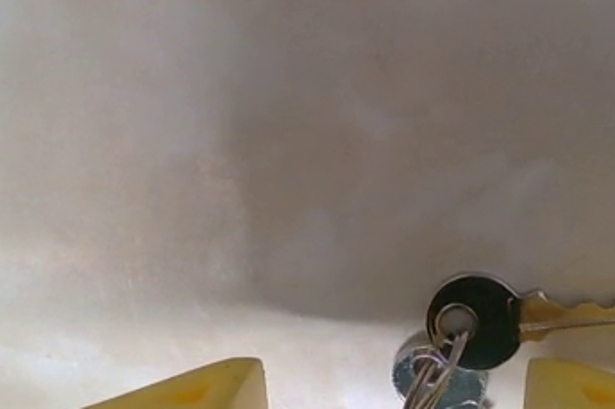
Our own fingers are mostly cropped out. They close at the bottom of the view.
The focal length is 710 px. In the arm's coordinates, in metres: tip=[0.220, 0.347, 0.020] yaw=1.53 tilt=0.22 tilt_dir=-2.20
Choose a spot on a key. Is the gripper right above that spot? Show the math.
Key: pixel (505, 320)
Spot straight below the gripper: (410, 341)
Error right in the picture ≈ 0.014 m
Error up in the picture ≈ 0.005 m
Picture right, in the arm's axes = (cos(yaw), sin(yaw)) = (cos(1.53), sin(1.53)) = (0.041, 0.999)
Picture up, in the arm's axes = (-sin(yaw), cos(yaw)) = (-0.999, 0.041)
Move = error right × picture right + error up × picture up = 0.014 × (0.041, 0.999) + 0.005 × (-0.999, 0.041) = (-0.004, 0.014) m
New position = tip + move = (0.220, 0.347) + (-0.004, 0.014) = (0.216, 0.361) m
Distance to move = √((-0.004)² + 0.014²) = 0.015 m
Lined up (within 0.02 m)? 0.015 < 0.02, so yes
